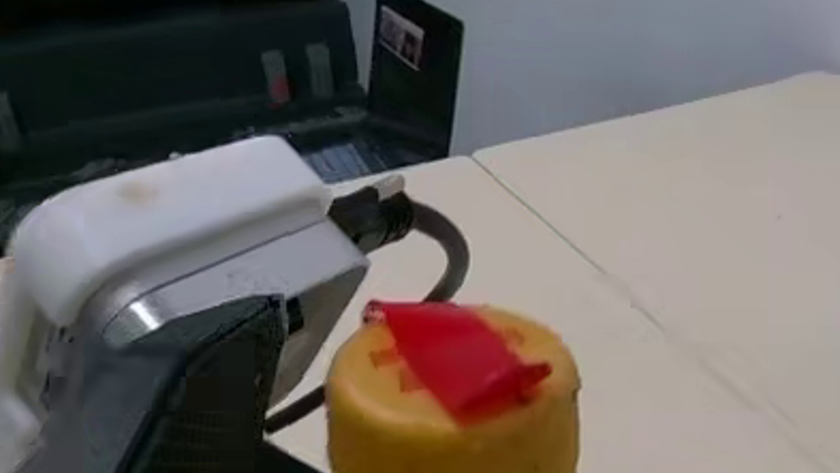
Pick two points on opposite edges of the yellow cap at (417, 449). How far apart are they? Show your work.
True size: about 2.7 cm
Endpoints: (330, 449), (578, 449)
Size in pixels = 578 - 330 = 248 px
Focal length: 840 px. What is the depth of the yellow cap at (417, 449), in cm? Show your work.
Distance = focal length * true size / size in pixels = 840 * 2.7 / 248 = 9.1 cm
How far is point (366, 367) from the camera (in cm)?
9.3
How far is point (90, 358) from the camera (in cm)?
11.4
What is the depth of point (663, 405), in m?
0.42
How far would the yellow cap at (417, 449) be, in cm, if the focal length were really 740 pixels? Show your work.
Distance = focal length * true size / size in pixels = 740 * 2.7 / 248 = 8.1 cm
